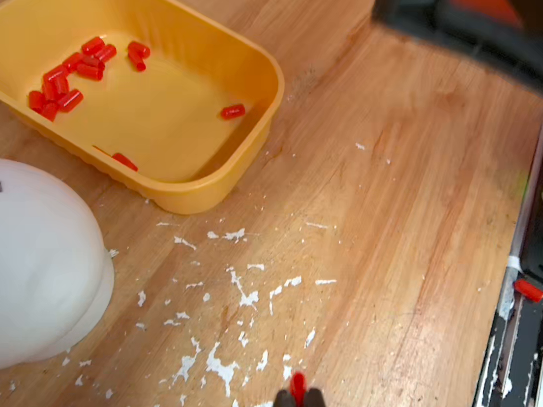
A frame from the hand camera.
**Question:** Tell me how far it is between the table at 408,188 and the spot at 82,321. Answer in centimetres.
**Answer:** Just about 30.8 cm.

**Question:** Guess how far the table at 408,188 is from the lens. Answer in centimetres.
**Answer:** Looks like 34.0 cm.

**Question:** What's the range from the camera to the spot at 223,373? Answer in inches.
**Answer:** 9.8 in, roughly.

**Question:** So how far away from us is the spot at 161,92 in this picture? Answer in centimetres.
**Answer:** Close to 36.4 cm.

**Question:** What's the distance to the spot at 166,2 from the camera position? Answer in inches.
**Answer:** Roughly 13.3 in.

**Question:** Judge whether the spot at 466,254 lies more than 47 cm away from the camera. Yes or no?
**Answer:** No

